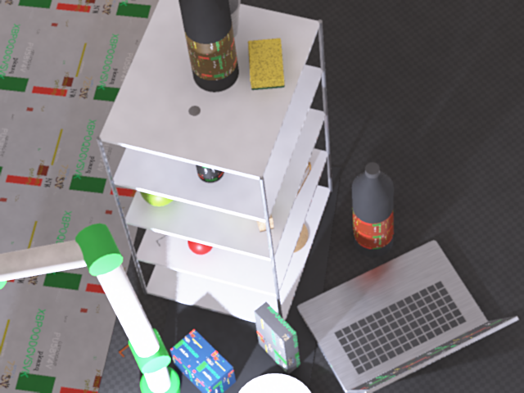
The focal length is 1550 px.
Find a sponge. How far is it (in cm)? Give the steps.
Location: (266, 64)
Opposite edges: (249, 65), (282, 62)
Size in pixels = √((282 - 249)² + (65 - 62)²) = 33 px
Physical size ≈ 6.1 cm
Distance = focal length × physical size / size in pixels = 1550 × 6.1 / 33 = 286.5 cm
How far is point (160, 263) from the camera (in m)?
3.28
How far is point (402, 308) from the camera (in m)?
3.36
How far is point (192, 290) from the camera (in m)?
3.42
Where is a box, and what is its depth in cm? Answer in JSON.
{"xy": [277, 337], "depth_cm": 318.7}
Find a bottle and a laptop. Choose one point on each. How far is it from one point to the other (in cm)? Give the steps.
Bottle: pixel (372, 211), depth ≈ 326.0 cm
Laptop: pixel (395, 319), depth ≈ 334.3 cm
Gap in the image plane ≈ 24.1 cm
Depth gap = 334.3 - 326.0 = 8.3 cm
Distance = √(gap in the image plane² + depth gap²) = √(24.1² + 8.3²) = 25.5 cm
